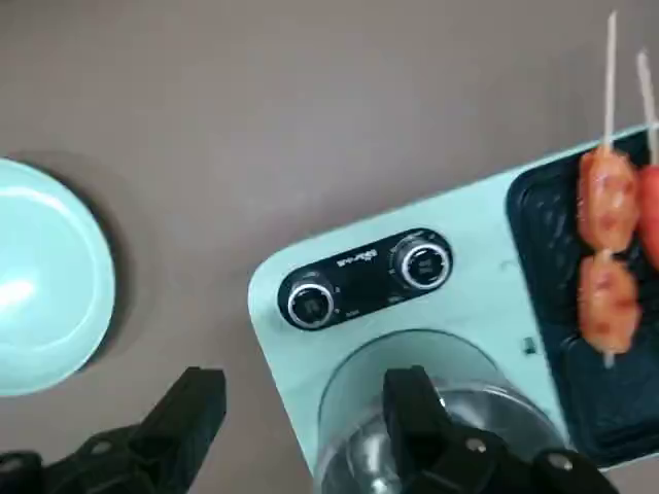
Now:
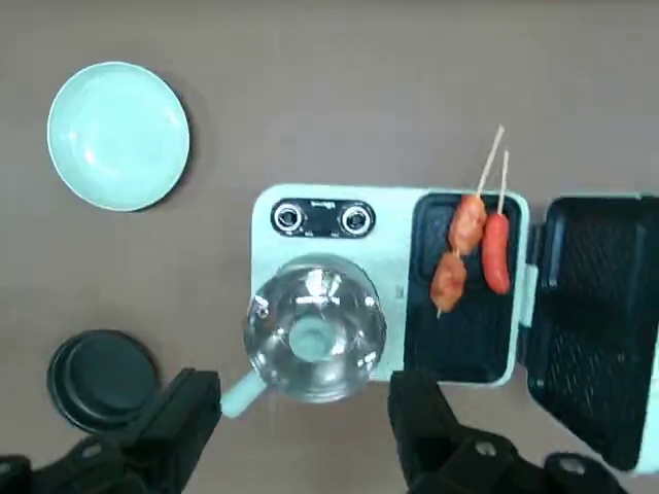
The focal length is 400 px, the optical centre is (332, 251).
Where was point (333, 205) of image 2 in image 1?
[374, 253]
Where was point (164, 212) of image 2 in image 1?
[114, 356]
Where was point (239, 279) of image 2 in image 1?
[267, 408]
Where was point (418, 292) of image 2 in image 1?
[557, 334]
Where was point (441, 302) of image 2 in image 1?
[607, 341]
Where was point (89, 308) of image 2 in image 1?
out of view
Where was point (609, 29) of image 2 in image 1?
out of view
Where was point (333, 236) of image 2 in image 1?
[392, 301]
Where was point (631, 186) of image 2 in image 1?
out of view
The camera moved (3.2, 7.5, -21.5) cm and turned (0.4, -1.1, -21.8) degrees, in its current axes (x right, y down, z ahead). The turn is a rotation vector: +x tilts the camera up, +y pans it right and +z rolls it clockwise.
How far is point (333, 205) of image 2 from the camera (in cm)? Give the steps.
In image 1: (374, 253)
Lens distortion: small
With the camera's turn undone = (374, 253) rotated by (-0.4, 1.1, 21.8) degrees = (377, 273)
Parallax in y = 273 - 205 = 68 px
Pixels from centre = 273 - 251 = 22 px
Depth = (focal length × move down - pixels from centre × move ahead) / parallax = (400 × 7.5 - 22 × (-21.5)) / 68 = (3000 - (-473)) / 68 = 3473 / 68 = 51.1 cm
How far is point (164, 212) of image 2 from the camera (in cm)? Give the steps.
In image 1: (114, 356)
Lens distortion: small
With the camera's turn undone = (114, 356) rotated by (-0.4, 1.1, 21.8) degrees = (100, 272)
Parallax in x = 100 - 164 = -64 px
Pixels from centre = 100 - 332 = -232 px
Depth = (focal length × move right - pixels from centre × move ahead) / parallax = (400 × 3.2 - (-232) × (-21.5)) / (-64) = (1280 - 4988) / (-64) = -3708 / (-64) = 57.9 cm
